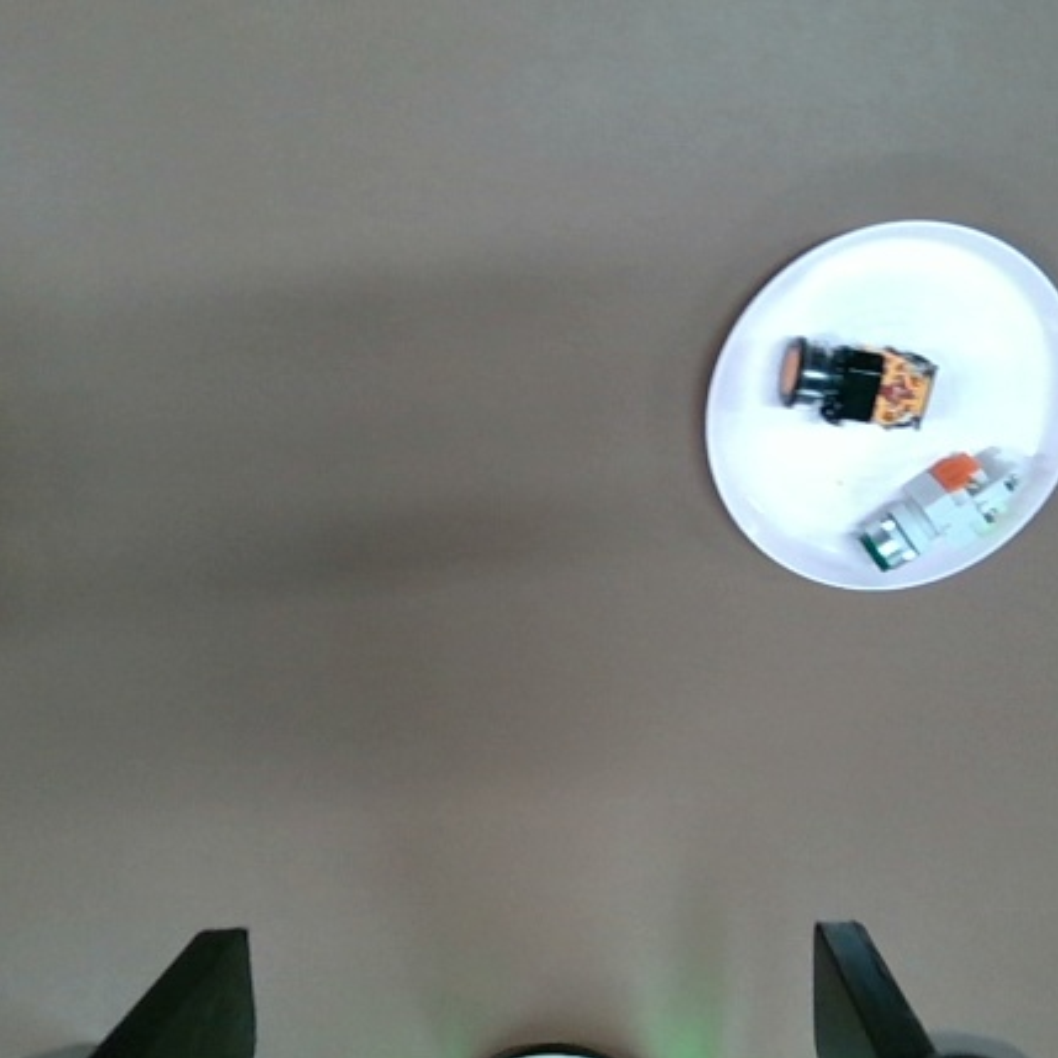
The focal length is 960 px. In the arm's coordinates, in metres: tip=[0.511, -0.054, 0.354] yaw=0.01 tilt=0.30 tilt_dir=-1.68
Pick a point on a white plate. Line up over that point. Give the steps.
White plate: at (938, 289)
Where the gripper would land: (591, 431)
Offset right in the picture ≈ 0.168 m
Offset up in the picture ≈ 0.071 m
Picture right, in the arm's axes = (cos(yaw), sin(yaw)) = (cos(0.01), sin(0.01)) = (1.000, 0.010)
Picture up, in the arm's axes = (-sin(yaw), cos(yaw)) = (-0.010, 1.000)
Move = offset right × picture right + offset up × picture up = 0.168 × (1.000, 0.010) + 0.071 × (-0.010, 1.000) = (0.167, 0.073) m
New position = tip + move = (0.511, -0.054) + (0.167, 0.073) = (0.678, 0.019) m
Length of the move = √(0.167² + 0.073²) = 0.182 m
Lined up to begin with (within 0.02 m)? 0.182 ≥ 0.02, so no
